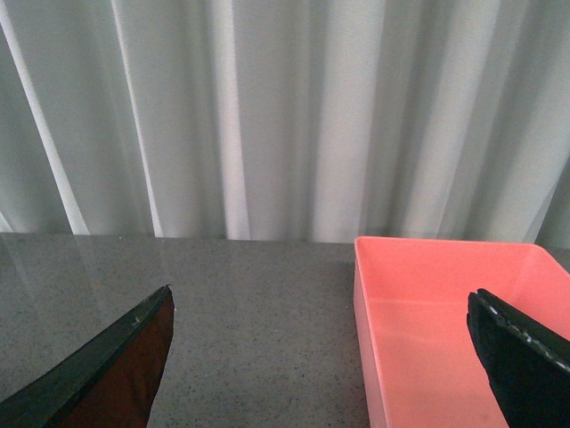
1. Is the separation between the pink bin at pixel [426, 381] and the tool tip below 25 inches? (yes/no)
yes
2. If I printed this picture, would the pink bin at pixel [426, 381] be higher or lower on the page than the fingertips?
lower
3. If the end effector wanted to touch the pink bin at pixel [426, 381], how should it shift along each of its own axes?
6.0 inches right / 11.6 inches down / 7.1 inches forward
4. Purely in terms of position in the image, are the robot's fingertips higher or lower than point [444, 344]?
higher
